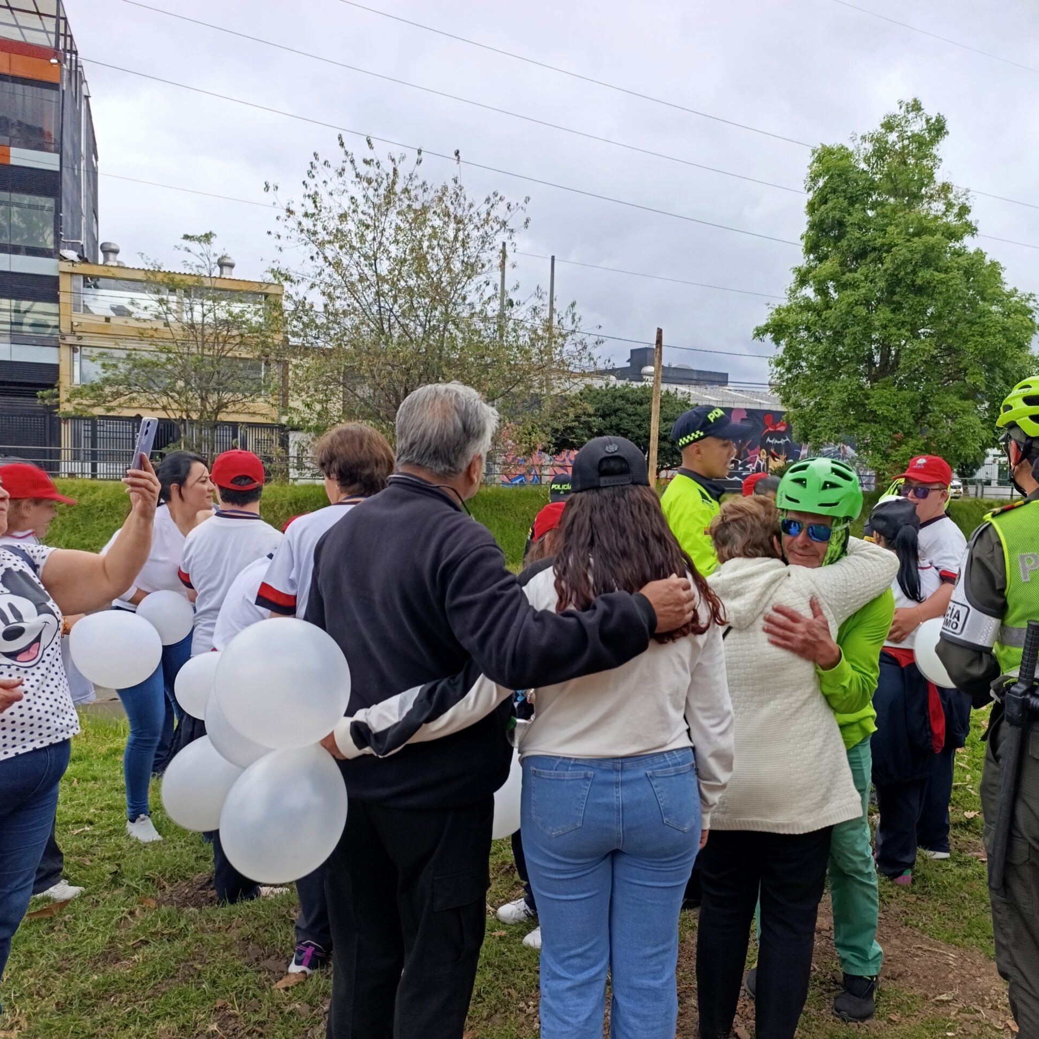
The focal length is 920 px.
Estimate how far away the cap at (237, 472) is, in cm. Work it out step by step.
Edge pixels: (211, 469), (264, 469)
Actual span ≈ 20.0 cm
Span in the image = 264 − 211 = 53 px
Distance = focal length × actual span / span in the image = 920 × 20.0 / 53 = 347.2 cm
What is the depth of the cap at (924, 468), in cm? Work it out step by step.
Edge pixels: (903, 472), (952, 477)
Actual span ≈ 20.5 cm
Span in the image = √((952 − 903)² + (477 − 472)²) = 49 px
Distance = focal length × actual span / span in the image = 920 × 20.5 / 49 = 384.9 cm
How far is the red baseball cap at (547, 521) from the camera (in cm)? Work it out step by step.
Edge pixels: (565, 501), (532, 542)
Actual span ≈ 17.7 cm
Span in the image = √((565 − 532)² + (542 − 501)²) = 53 px
Distance = focal length × actual span / span in the image = 920 × 17.7 / 53 = 307.2 cm
